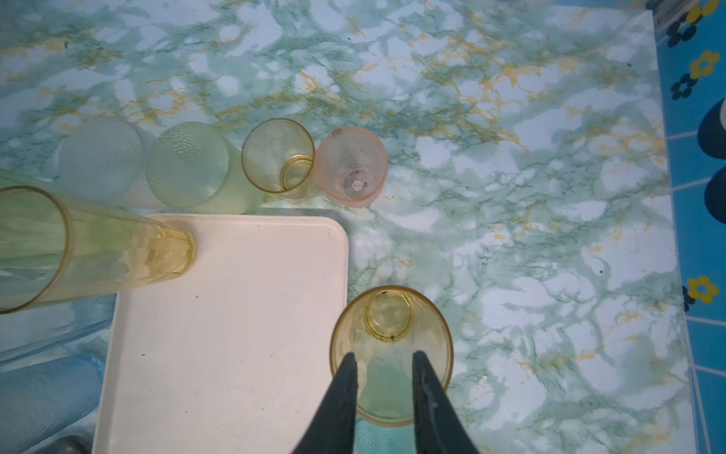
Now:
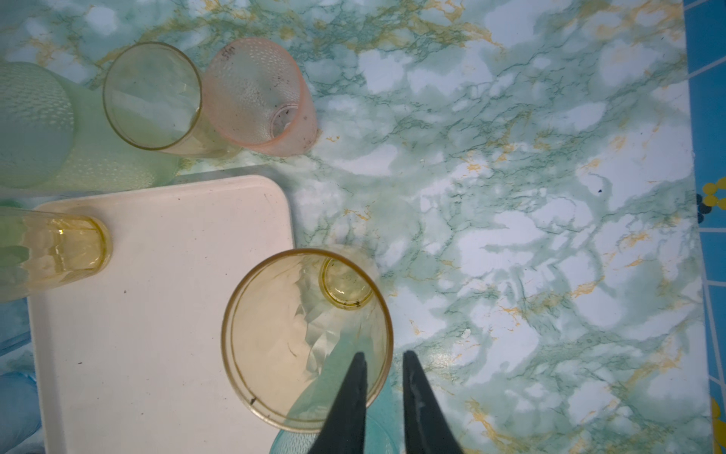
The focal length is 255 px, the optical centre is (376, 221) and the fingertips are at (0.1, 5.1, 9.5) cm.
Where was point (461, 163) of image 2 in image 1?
[489, 232]
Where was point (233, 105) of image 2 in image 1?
[326, 166]
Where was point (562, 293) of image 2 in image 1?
[568, 355]
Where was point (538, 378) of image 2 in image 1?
[544, 432]
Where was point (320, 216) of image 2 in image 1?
[370, 258]
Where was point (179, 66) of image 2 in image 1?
[299, 136]
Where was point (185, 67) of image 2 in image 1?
[303, 138]
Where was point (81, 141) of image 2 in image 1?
[229, 182]
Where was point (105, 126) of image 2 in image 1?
[240, 170]
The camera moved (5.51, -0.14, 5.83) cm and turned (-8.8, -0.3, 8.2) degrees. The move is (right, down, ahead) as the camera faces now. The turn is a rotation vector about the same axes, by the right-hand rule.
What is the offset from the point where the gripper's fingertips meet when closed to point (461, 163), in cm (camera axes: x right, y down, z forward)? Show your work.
Same point in image 1: (489, 232)
Lens distortion: small
Corrected for the turn = (489, 232) rotated by (8.8, 0.3, -8.2) degrees = (489, 176)
Shift in x = 489 − 461 = 28 px
Pixels from centre = 489 − 376 = 113 px
Depth = (focal length × move right − pixels from centre × move ahead) ÷ shift = (255 × 5.51 − 113 × 5.83) ÷ 28 = (1405.05 − 658.79) ÷ 28 = 746.26 ÷ 28 = 26.7 cm
Right of the camera ≈ 8.9 cm
Down from the camera ≈ -5.7 cm
From the fingertips = (right, down, depth) − fingertips = (8.9, -5.7, 26.7) − (0.1, 5.1, 9.5) = (8.8, -10.8, 17.2) cm
Between the fingers? no
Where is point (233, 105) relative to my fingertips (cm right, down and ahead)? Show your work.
Same point in image 1: (326, 166)
Lens distortion: small
Corrected for the turn = (326, 166) rotated by (8.8, 0.3, -8.2) degrees = (315, 132)
Shift in x = 315 − 233 = 82 px
Pixels from centre = 315 − 376 = -61 px
Depth = (focal length × move right − pixels from centre × move ahead) ÷ shift = (255 × 5.51 − (-61) × 5.83) ÷ 82 = (1405.05 − (-355.63)) ÷ 82 = 1760.68 ÷ 82 = 21.5 cm
Right of the camera ≈ -12.2 cm
Down from the camera ≈ -9.3 cm
From the fingertips = (right, down, depth) − fingertips = (-12.2, -9.3, 21.5) − (0.1, 5.1, 9.5) = (-12.3, -14.4, 12.0) cm
Between the fingers? no
